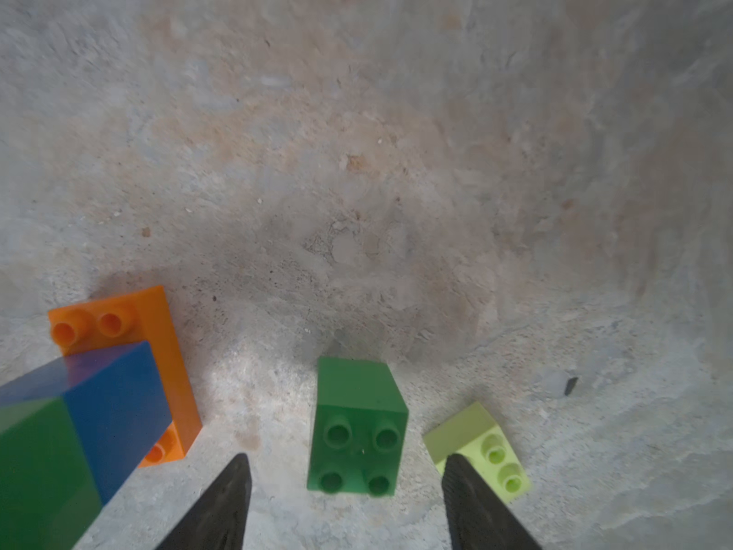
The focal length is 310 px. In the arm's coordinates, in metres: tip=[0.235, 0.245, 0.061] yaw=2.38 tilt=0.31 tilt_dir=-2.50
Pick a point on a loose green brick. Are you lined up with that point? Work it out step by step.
Loose green brick: pixel (356, 429)
Going straight down, the gripper lands at: (349, 446)
Offset right in the image ≈ 0.002 m
Offset up in the image ≈ 0.005 m
Image right, in the arm's axes = (cos(yaw), sin(yaw)) = (cos(2.38), sin(2.38)) = (-0.724, 0.690)
Image up, in the arm's axes = (-sin(yaw), cos(yaw)) = (-0.690, -0.724)
Move = offset right × image right + offset up × image up = 0.002 × (-0.724, 0.690) + 0.005 × (-0.690, -0.724) = (-0.005, -0.002) m
New position = tip + move = (0.235, 0.245) + (-0.005, -0.002) = (0.230, 0.243) m
Distance to move = √((-0.005)² + (-0.002)²) = 0.005 m
Lined up (within 0.02 m)? 0.005 < 0.02, so yes
